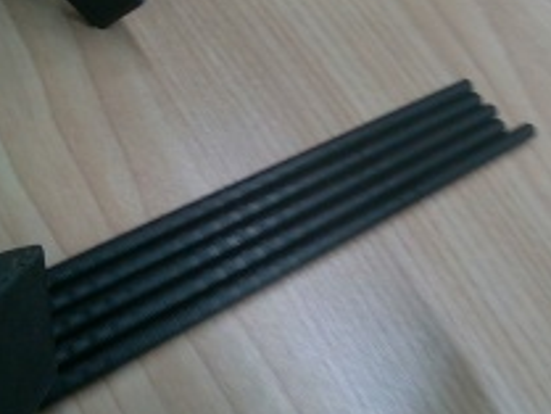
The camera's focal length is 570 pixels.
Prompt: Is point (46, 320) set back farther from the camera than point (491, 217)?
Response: Nope.

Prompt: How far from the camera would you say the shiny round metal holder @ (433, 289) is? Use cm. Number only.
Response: No shiny round metal holder in view.

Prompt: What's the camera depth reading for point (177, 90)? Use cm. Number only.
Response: 14.8

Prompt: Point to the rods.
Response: (291, 217)

